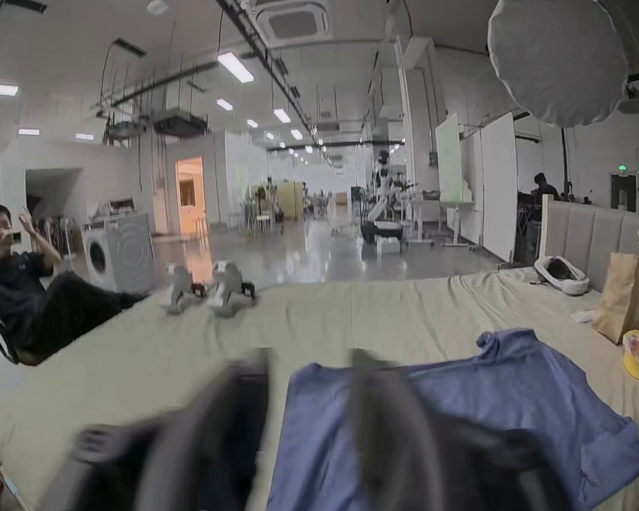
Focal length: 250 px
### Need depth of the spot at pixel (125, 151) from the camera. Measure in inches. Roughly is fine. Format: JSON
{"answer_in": 213}

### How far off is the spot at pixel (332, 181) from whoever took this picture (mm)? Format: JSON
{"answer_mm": 7118}

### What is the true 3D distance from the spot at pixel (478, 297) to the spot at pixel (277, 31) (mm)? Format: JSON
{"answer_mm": 3826}

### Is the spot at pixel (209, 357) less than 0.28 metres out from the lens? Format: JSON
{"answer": false}

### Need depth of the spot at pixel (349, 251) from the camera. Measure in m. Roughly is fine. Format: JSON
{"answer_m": 3.89}

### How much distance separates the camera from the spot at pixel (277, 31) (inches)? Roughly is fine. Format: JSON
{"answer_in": 96}

